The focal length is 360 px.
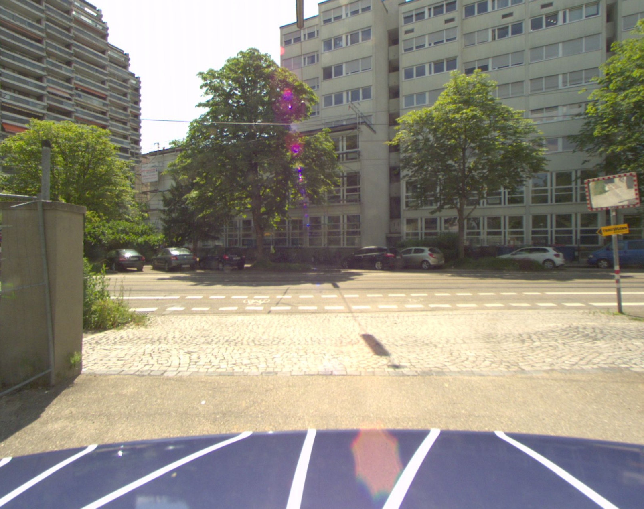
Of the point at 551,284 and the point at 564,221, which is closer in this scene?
the point at 551,284

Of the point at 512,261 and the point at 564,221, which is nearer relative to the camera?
the point at 512,261

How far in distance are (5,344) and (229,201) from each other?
77.7ft

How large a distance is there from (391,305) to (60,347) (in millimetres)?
8151

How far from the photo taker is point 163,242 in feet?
94.0

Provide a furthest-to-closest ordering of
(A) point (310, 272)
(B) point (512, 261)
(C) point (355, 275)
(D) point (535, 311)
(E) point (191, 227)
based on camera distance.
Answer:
1. (E) point (191, 227)
2. (B) point (512, 261)
3. (A) point (310, 272)
4. (C) point (355, 275)
5. (D) point (535, 311)

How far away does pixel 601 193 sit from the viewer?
26.9 ft

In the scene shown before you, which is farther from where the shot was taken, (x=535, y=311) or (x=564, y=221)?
(x=564, y=221)

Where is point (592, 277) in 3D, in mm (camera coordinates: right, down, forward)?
(12812, 1088, 17659)

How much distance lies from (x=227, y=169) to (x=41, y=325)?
63.8 feet

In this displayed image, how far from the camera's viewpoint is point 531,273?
69.4 feet

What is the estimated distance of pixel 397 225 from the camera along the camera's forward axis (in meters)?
37.8

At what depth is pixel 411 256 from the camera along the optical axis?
23952mm

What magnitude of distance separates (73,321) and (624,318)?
10.5 metres

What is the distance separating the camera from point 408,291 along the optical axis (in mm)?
13201

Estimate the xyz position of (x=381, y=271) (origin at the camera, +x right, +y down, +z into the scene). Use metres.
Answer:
(3.69, 1.03, 22.88)

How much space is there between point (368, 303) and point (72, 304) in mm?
7982

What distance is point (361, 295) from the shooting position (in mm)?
12219

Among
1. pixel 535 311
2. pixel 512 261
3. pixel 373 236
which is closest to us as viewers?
pixel 535 311

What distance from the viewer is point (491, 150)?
67.5 feet

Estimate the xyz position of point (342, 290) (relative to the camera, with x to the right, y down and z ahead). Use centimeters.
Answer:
(72, 129, 1318)

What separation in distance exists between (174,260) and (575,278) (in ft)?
69.5

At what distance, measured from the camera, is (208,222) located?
27400 mm
